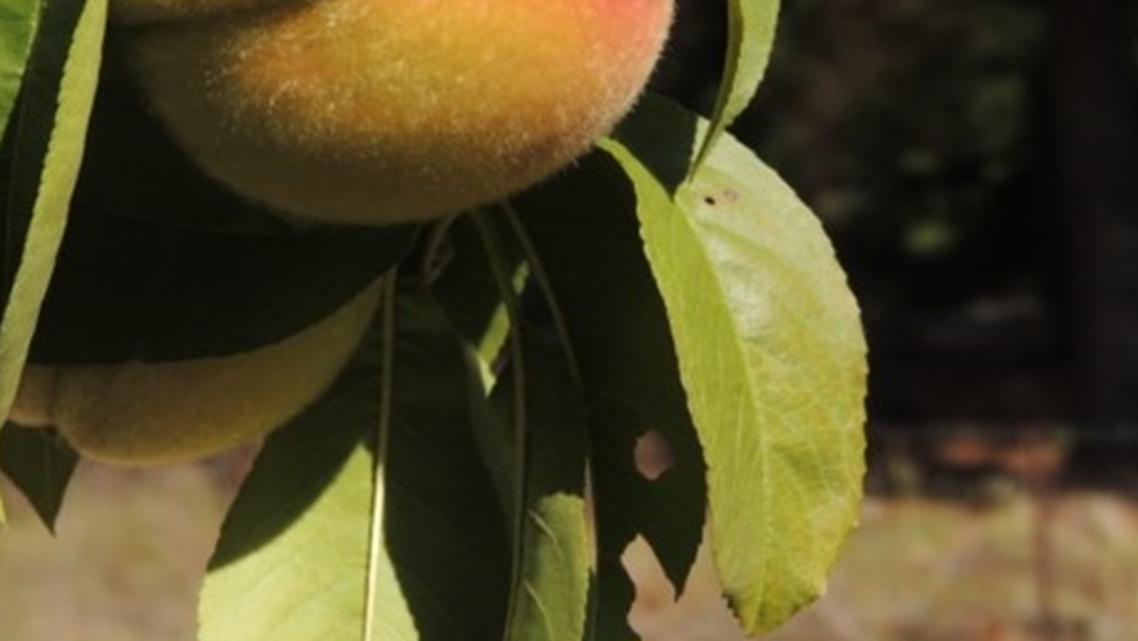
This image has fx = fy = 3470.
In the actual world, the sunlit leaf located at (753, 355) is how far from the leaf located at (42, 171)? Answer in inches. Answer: Straight line: 4.1 inches.
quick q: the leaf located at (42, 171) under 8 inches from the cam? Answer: Nope
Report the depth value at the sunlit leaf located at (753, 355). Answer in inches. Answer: 17.9 inches or so.
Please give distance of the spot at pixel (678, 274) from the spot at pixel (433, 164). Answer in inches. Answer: My estimate is 1.6 inches.
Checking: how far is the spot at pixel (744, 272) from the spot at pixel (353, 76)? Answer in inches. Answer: Looks like 2.7 inches.
